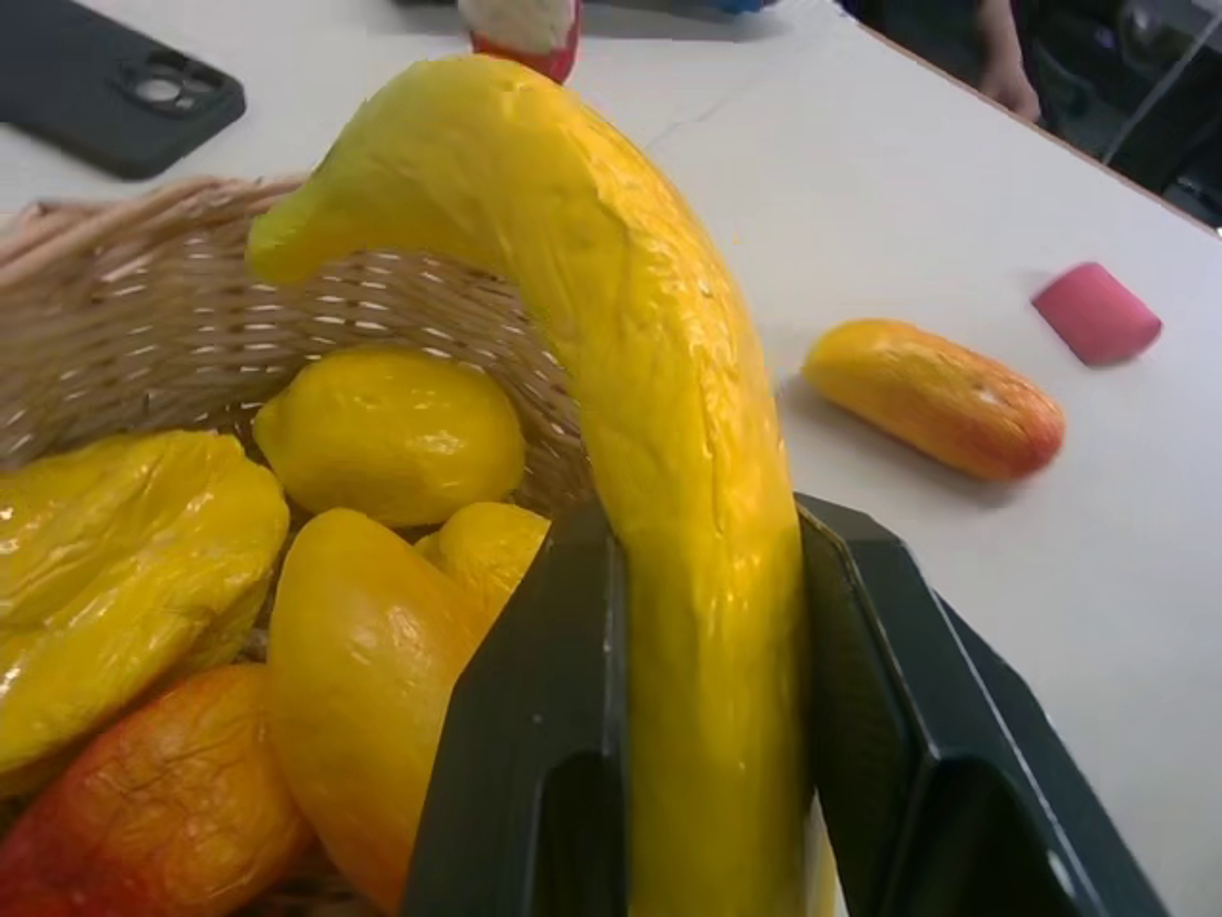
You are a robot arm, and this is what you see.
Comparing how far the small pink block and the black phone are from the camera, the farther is the small pink block.
